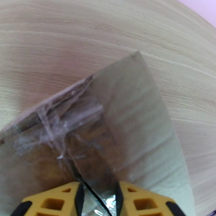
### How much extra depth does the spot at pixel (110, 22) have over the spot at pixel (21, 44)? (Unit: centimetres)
Roughly 4.8 centimeters farther from the camera.

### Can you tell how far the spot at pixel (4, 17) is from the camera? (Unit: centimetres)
That's 18.9 centimeters.

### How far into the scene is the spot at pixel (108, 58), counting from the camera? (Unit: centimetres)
25.2 centimeters, roughly.

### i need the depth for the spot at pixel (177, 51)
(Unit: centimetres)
30.5 centimeters, roughly.

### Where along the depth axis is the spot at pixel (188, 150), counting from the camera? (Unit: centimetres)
Estimated at 31.9 centimeters.

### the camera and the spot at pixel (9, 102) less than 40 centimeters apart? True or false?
true

